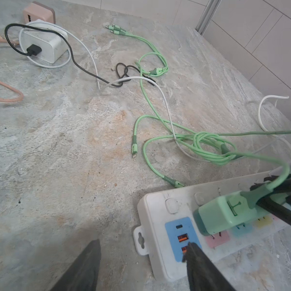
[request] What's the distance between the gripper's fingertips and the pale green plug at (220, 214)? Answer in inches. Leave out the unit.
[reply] 3.8
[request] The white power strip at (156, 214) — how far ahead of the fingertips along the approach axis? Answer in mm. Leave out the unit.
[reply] 65
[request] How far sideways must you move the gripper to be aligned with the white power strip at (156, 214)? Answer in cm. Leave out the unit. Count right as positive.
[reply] 1.5
